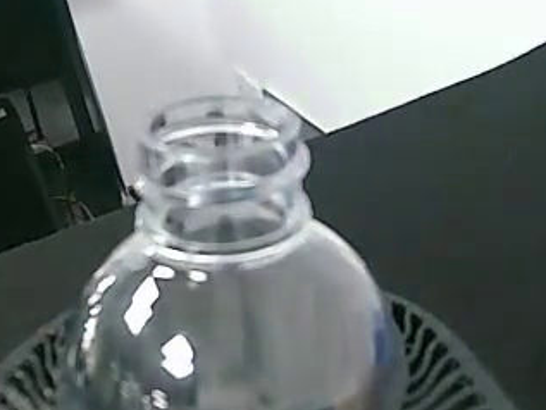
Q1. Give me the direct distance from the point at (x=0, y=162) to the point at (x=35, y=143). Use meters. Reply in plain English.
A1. roughly 0.19 metres

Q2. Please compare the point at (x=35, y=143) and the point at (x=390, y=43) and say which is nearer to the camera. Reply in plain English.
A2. The point at (x=390, y=43) is closer.

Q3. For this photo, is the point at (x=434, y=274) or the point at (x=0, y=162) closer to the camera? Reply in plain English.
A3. That would be the point at (x=434, y=274).

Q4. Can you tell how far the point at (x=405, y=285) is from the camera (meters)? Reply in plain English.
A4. The camera is 0.36 metres from the point at (x=405, y=285).

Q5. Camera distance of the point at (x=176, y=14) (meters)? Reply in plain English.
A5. Close to 1.71 metres.

